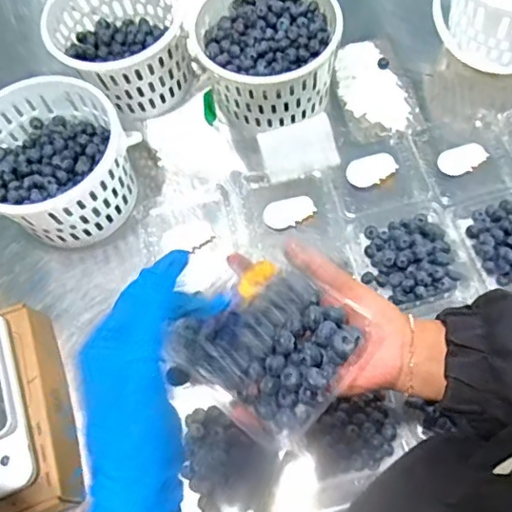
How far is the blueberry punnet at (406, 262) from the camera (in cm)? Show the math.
Edge pixels: (360, 277), (464, 277)
Real size: about 11.7 cm
Apparent size = 464 - 360 = 104 px
Focal length: about 560 px
Distance from the camera = focal length * real size / apparent size = 560 * 11.7 / 104 = 63.0 cm
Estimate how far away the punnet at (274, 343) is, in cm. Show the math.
Edge pixels: (174, 322), (317, 420)
Real size: about 11.4 cm
Apparent size = sqrt((317 - 174)^2 + (420 - 322)^2) = 173 px
Distance from the camera = focal length * real size / apparent size = 560 * 11.4 / 173 = 36.9 cm
